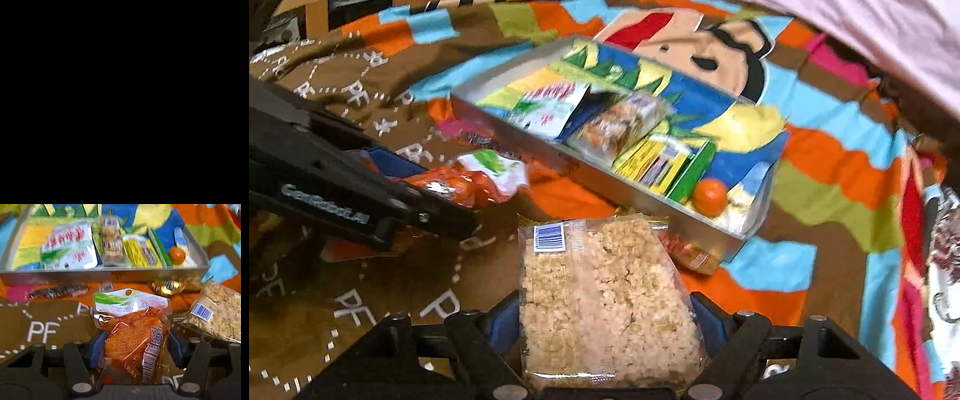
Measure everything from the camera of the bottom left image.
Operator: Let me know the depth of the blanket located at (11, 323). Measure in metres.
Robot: The camera sees the blanket located at (11, 323) at a depth of 0.179 m.
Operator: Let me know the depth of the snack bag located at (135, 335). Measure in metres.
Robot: The camera sees the snack bag located at (135, 335) at a depth of 0.139 m.
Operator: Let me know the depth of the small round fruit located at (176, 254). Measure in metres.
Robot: The camera sees the small round fruit located at (176, 254) at a depth of 0.315 m.
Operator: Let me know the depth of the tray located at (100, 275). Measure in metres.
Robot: The camera sees the tray located at (100, 275) at a depth of 0.263 m.
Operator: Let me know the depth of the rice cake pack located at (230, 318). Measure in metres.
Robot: The camera sees the rice cake pack located at (230, 318) at a depth of 0.168 m.
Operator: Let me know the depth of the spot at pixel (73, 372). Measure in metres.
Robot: The camera sees the spot at pixel (73, 372) at a depth of 0.071 m.
